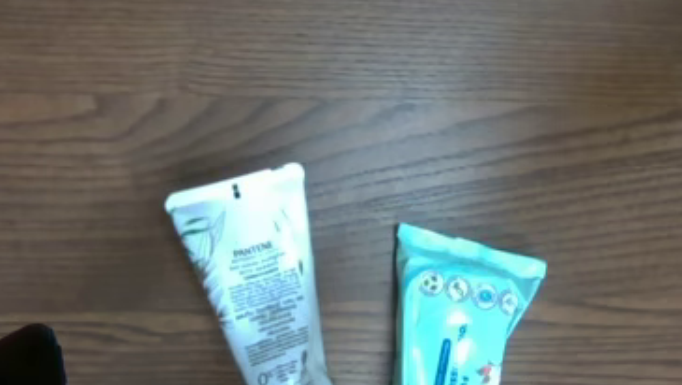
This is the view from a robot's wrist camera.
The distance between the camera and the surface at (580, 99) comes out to 380mm.
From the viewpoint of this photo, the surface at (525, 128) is 376mm away.
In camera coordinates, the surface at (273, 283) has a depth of 326mm.
